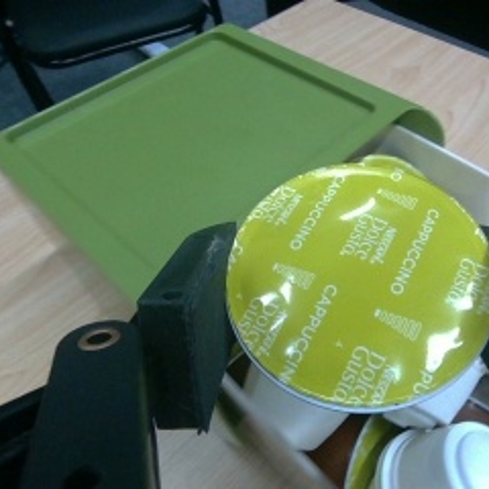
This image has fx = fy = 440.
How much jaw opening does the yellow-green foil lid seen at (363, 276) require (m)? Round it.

Something like 0.05 metres.

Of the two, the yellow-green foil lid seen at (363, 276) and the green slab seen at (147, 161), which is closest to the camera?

The yellow-green foil lid is the nearer one.

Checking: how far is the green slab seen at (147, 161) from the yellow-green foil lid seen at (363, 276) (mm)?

I'd say 130 millimetres.

